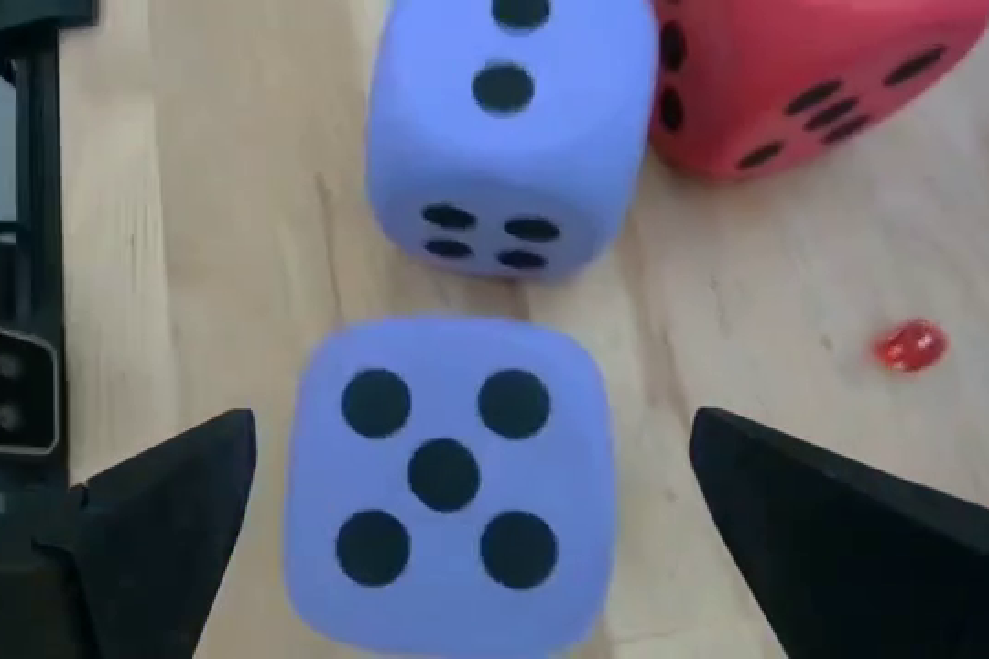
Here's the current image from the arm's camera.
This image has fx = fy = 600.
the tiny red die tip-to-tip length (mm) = 23
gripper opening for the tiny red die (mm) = 16
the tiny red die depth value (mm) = 201
